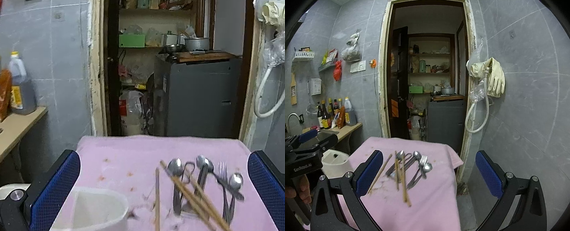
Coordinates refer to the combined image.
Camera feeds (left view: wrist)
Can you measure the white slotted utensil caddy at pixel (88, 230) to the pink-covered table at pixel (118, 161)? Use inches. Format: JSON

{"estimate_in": 12.1}

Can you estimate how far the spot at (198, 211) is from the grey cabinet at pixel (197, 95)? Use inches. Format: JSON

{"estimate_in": 37.3}

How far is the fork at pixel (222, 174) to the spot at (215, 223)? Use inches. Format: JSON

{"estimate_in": 6.1}

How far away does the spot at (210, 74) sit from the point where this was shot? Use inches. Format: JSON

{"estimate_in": 46.2}

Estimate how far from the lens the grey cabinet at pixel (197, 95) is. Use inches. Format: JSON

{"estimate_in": 47.8}

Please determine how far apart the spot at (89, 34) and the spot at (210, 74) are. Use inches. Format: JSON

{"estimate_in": 30.3}

